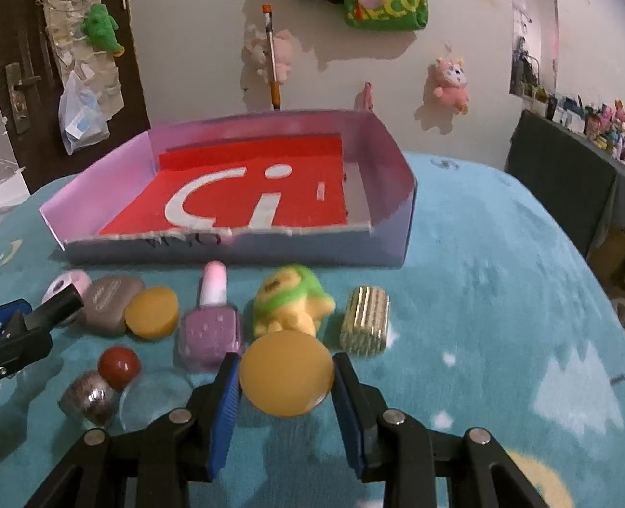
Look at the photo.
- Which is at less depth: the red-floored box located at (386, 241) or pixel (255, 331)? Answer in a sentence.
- For the red-floored box located at (386, 241) versus pixel (255, 331), closer to the camera is pixel (255, 331).
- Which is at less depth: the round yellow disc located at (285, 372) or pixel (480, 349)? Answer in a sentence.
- For the round yellow disc located at (285, 372) versus pixel (480, 349), closer to the camera is the round yellow disc located at (285, 372).
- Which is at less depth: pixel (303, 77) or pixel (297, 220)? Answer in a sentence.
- For pixel (303, 77) versus pixel (297, 220), closer to the camera is pixel (297, 220).
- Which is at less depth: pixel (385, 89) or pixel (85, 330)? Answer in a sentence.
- For pixel (385, 89) versus pixel (85, 330), closer to the camera is pixel (85, 330).
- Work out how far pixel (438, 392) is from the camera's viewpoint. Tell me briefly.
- The camera depth at pixel (438, 392) is 5.2 in.
